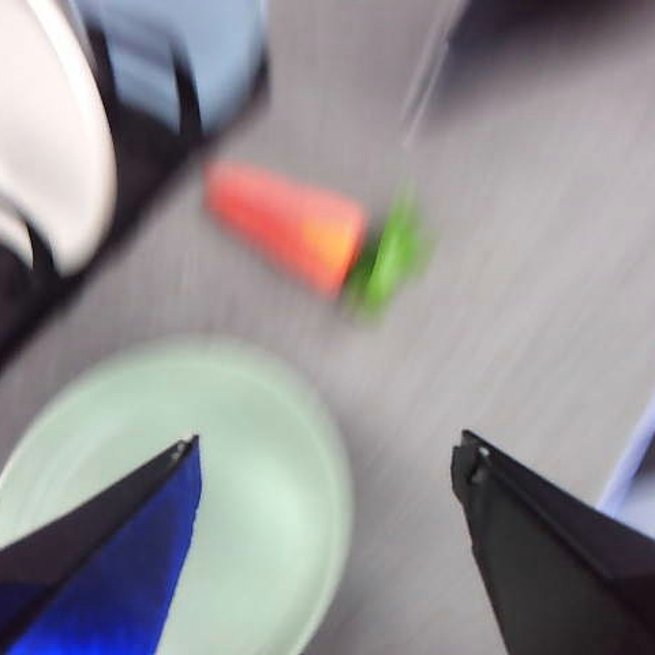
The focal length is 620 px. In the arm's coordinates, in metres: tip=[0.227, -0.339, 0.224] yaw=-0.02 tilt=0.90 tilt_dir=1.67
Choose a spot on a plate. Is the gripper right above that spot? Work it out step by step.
Plate: at (246, 493)
Going straight down, the gripper lands at: (395, 595)
Offset right in the image ≈ -0.082 m
Offset up in the image ≈ 0.054 m
Image right, in the arm's axes = (cos(yaw), sin(yaw)) = (cos(-0.02), sin(-0.02)) = (1.000, -0.020)
Image up, in the arm's axes = (-sin(yaw), cos(yaw)) = (0.020, 1.000)
Move = offset right · image right + offset up · image up = -0.082 · (1.000, -0.020) + 0.054 · (0.020, 1.000) = (-0.081, 0.056) m
New position = tip + move = (0.227, -0.339) + (-0.081, 0.056) = (0.146, -0.283) m
Distance to move = √((-0.081)² + 0.056²) = 0.098 m
Lined up (within 0.02 m)? 0.098 ≥ 0.02, so no
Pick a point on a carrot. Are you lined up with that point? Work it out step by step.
Carrot: at (294, 235)
Going straight down, the gripper lands at: (395, 595)
Offset right in the image ≈ -0.053 m
Offset up in the image ≈ 0.222 m
Image right, in the arm's axes = (cos(yaw), sin(yaw)) = (cos(-0.02), sin(-0.02)) = (1.000, -0.020)
Image up, in the arm's axes = (-sin(yaw), cos(yaw)) = (0.020, 1.000)
Move = offset right · image right + offset up · image up = -0.053 · (1.000, -0.020) + 0.222 · (0.020, 1.000) = (-0.049, 0.223) m
New position = tip + move = (0.227, -0.339) + (-0.049, 0.223) = (0.178, -0.116) m
Distance to move = √((-0.049)² + 0.223²) = 0.228 m
Lined up (within 0.02 m)? 0.228 ≥ 0.02, so no
